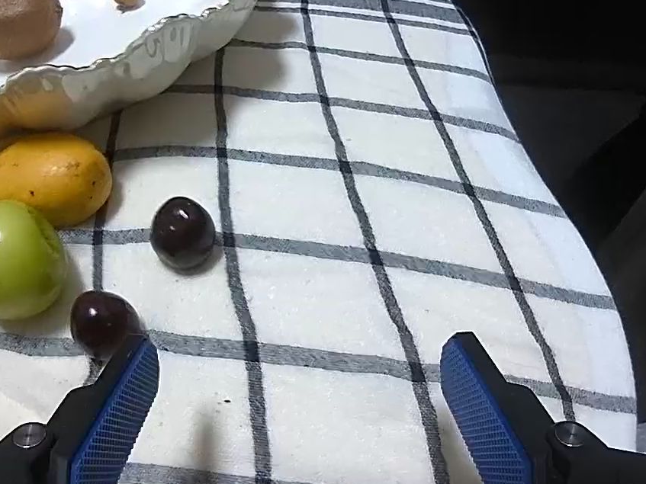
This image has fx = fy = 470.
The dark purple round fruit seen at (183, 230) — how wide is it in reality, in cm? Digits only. 2.8
